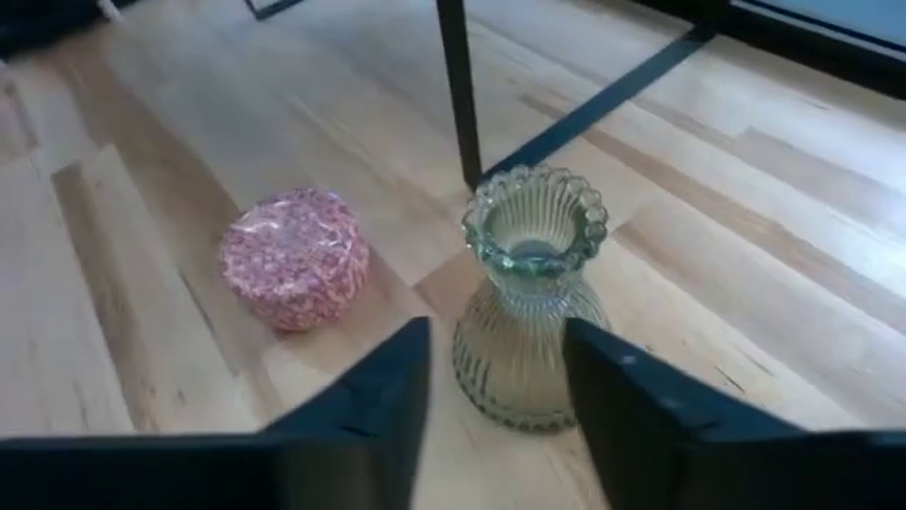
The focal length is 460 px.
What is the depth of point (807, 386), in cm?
17.6
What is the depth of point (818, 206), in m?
0.22
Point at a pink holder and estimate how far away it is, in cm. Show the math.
Position in the image: (293, 247)
Endpoints: (253, 207), (344, 311)
Apparent span = √((344 - 253)² + (311 - 207)²) = 138 px
True span ≈ 6.4 cm
Depth = focal length × true span / apparent span = 460 × 6.4 / 138 = 21.3 cm
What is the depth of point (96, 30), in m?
0.44
